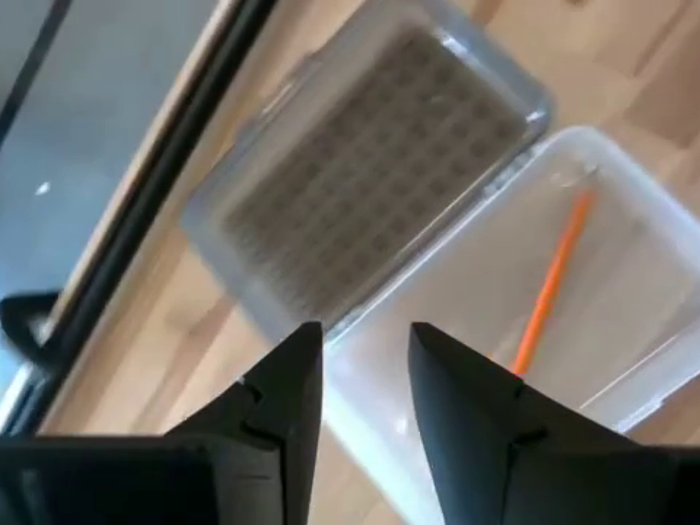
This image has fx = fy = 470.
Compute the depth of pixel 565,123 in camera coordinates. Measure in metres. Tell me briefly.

The camera sees pixel 565,123 at a depth of 0.285 metres.

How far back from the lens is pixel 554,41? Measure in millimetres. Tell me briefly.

The z-distance from the camera to pixel 554,41 is 287 millimetres.

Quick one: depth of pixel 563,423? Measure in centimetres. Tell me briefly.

In this image, the depth of pixel 563,423 is roughly 6.4 centimetres.

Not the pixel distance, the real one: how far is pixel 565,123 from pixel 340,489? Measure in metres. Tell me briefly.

Pixel 565,123 and pixel 340,489 are 0.273 metres apart.

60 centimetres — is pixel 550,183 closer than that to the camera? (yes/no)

Yes

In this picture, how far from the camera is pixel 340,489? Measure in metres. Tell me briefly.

The camera is separated from pixel 340,489 by 0.317 metres.

